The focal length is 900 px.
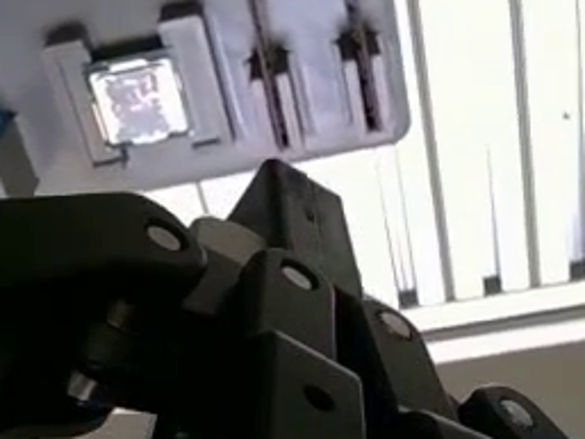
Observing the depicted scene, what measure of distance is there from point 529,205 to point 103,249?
327mm

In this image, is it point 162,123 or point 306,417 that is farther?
point 162,123

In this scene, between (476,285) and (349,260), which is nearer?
(349,260)

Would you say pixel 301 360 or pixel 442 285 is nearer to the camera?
pixel 301 360

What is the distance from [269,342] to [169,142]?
28.3 centimetres

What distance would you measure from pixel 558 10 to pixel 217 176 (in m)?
0.153

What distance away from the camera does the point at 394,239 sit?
1.350 feet

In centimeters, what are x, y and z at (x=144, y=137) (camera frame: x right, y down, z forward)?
(-6.0, -3.3, 36.3)

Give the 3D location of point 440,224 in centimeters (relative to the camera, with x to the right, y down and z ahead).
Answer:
(6.6, 0.2, 40.8)

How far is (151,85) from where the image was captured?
352mm

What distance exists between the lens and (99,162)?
0.372 meters

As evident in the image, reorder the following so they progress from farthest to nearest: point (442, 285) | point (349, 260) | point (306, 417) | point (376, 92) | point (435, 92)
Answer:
point (442, 285) → point (435, 92) → point (376, 92) → point (349, 260) → point (306, 417)

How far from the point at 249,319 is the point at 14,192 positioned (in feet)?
0.892

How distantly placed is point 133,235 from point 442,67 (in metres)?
0.282

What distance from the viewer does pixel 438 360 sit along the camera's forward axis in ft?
1.454

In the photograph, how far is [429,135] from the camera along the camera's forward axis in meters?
0.386

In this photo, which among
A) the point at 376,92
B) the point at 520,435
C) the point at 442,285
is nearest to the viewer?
the point at 520,435

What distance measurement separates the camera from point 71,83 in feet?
1.163

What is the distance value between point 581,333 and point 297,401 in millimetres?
377

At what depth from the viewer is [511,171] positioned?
39.6 centimetres

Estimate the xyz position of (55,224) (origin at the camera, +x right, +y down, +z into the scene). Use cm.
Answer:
(-2.7, 0.1, 10.3)

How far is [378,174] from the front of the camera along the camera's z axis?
394 millimetres

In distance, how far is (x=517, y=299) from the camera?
429 millimetres
